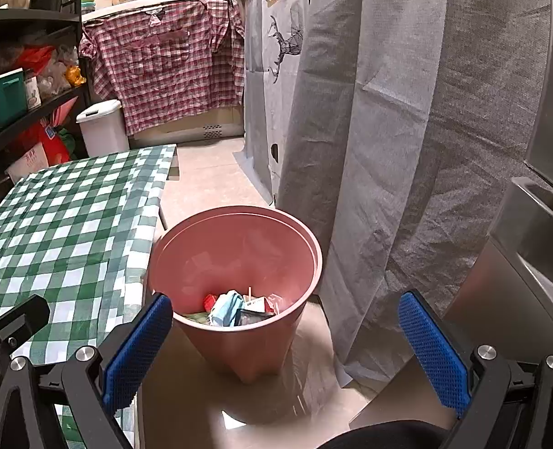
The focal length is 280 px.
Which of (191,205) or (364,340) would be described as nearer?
(364,340)

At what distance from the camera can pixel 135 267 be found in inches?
12.38

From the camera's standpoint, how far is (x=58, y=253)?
1.081 ft

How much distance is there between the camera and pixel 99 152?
3.514ft

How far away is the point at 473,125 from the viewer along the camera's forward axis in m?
0.178

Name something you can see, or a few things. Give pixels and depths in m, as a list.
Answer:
- pink bin (239,265): 0.532 m

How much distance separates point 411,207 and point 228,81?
129.2 centimetres

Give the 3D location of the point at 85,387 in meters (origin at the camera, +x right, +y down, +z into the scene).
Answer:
(-0.051, 0.043, 0.052)

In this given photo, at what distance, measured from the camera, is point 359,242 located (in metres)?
0.388

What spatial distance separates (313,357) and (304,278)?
23.2cm

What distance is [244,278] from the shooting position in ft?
1.801

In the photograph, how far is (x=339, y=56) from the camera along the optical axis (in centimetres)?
35.1

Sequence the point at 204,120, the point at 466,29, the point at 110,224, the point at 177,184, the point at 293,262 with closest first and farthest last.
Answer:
the point at 466,29, the point at 110,224, the point at 293,262, the point at 177,184, the point at 204,120

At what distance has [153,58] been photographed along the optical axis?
42.25 inches

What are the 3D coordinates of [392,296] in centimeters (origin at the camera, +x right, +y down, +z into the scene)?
(14.1, 8.9, 31.4)

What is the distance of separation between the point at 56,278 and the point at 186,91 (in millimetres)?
1184

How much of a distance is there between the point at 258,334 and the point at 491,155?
303mm

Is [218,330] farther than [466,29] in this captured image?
Yes
